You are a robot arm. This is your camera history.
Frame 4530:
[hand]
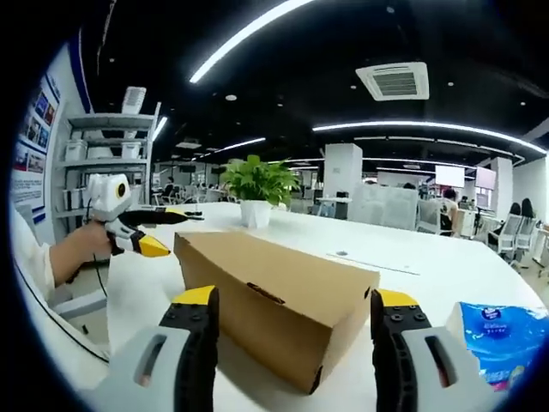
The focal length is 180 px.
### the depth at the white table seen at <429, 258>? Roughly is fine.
0.5 m

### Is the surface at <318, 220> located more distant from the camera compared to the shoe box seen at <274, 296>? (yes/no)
yes

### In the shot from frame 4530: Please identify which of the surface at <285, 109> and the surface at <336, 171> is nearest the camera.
the surface at <285, 109>

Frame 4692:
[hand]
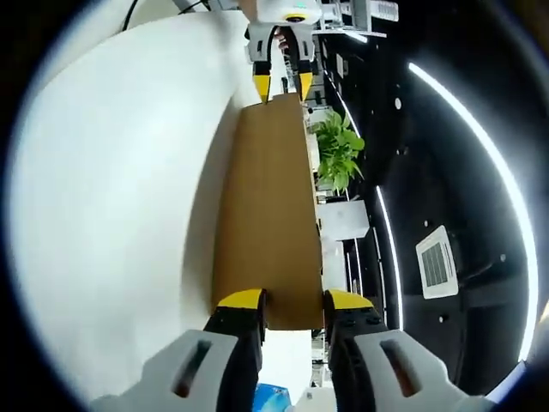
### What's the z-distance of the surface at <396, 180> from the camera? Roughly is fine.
3.3 m

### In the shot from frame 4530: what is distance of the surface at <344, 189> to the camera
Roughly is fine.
5.1 m

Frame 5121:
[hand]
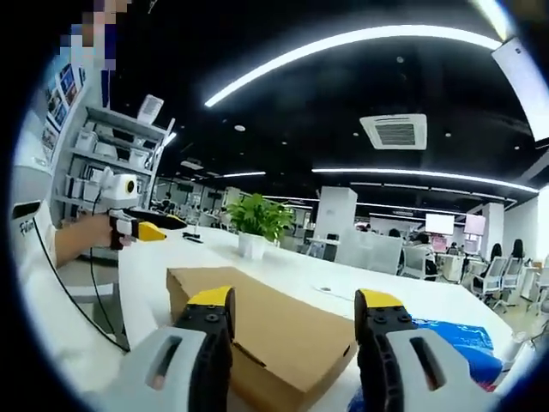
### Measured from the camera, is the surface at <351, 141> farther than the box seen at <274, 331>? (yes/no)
yes

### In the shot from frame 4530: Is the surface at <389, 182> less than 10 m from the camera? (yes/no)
yes

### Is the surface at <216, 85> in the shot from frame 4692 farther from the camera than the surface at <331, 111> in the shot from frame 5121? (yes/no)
no

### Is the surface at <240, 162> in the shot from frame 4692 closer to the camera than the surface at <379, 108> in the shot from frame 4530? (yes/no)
yes

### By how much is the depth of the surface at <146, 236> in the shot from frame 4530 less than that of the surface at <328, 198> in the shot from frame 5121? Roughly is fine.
5.3 m

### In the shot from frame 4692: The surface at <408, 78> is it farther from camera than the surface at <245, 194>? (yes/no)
yes

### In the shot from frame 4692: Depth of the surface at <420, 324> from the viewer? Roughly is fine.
2.2 m

